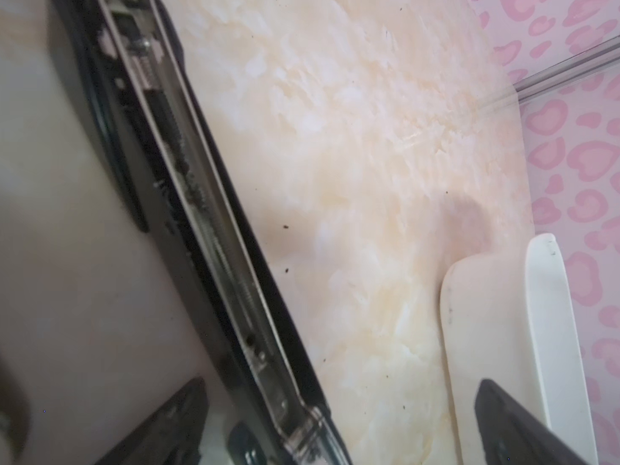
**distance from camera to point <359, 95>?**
About 18.8 cm.

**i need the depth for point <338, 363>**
About 14.4 cm.

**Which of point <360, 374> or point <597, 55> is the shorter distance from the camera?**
Point <360, 374>.

